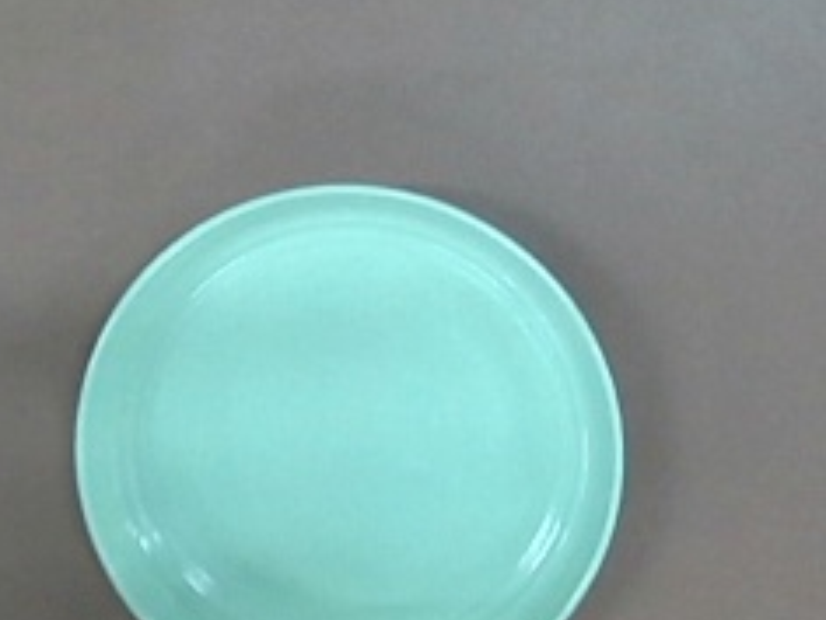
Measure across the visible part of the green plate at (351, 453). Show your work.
Actual span ≈ 20.1 cm
Edges: (75, 453), (624, 453)
Span in pixels = 624 - 75 = 549 px
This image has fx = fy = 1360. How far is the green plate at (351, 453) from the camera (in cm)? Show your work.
Distance from the camera = focal length · actual span / span in pixels = 1360 · 20.1 / 549 = 49.8 cm
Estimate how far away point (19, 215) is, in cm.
49.8
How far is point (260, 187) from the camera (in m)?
0.494
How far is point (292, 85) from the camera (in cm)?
48.5
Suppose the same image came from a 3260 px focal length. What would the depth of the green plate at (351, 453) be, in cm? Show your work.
Distance from the camera = focal length · actual span / span in pixels = 3260 · 20.1 / 549 = 119.4 cm
